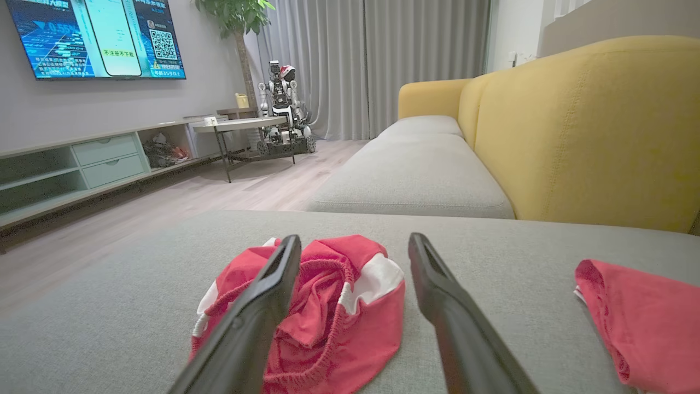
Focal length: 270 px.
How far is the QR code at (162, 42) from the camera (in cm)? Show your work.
True span ≈ 25.3 cm
Edge pixels: (160, 30), (166, 59)
Apparent span = sqrt((166 - 160)^2 + (59 - 30)^2) = 30 px
Depth = focal length * true span / apparent span = 270 * 25.3 / 30 = 227.7 cm
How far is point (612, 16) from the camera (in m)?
0.82
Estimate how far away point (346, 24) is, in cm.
347.6
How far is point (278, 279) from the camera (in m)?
0.08
